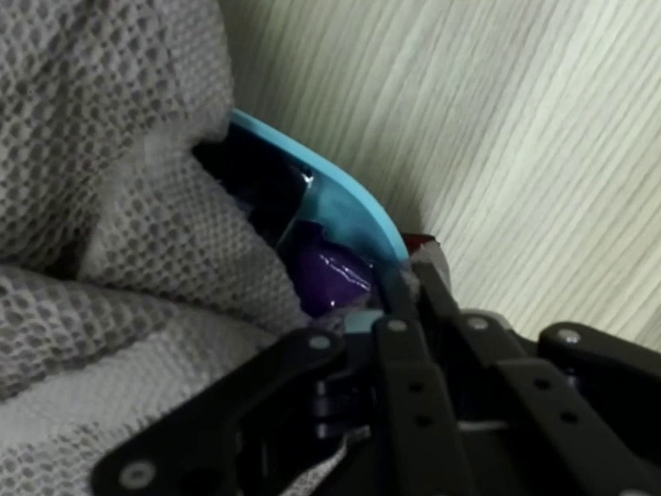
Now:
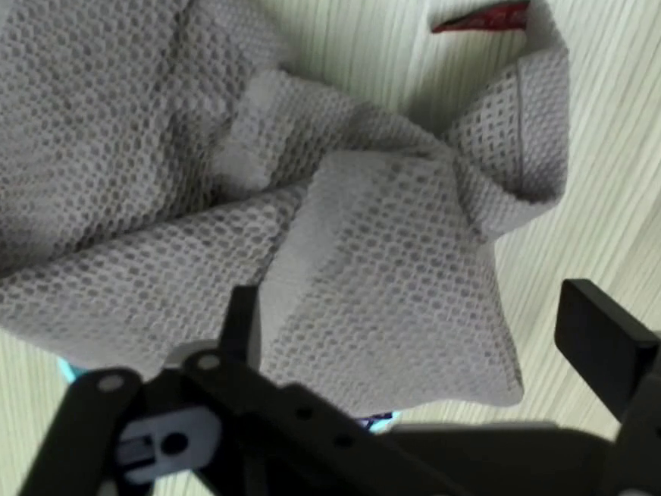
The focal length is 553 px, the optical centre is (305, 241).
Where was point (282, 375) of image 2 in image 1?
hidden
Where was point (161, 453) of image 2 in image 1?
on the gripper
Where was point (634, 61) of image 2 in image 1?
[650, 164]
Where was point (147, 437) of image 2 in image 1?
on the gripper
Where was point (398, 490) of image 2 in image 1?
on the gripper
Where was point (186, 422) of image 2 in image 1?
on the gripper
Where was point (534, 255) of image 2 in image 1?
hidden
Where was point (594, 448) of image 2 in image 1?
on the gripper
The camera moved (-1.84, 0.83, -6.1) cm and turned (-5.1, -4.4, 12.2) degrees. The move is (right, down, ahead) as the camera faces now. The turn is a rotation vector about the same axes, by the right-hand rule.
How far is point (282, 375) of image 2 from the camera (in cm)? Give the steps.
Match in image 1: hidden, so can't triangulate
Depth by eye ~ 24.0 cm
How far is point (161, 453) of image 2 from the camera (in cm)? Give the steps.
Match in image 1: it moves with the camera, so can't triangulate
Depth by eye ~ 10.3 cm
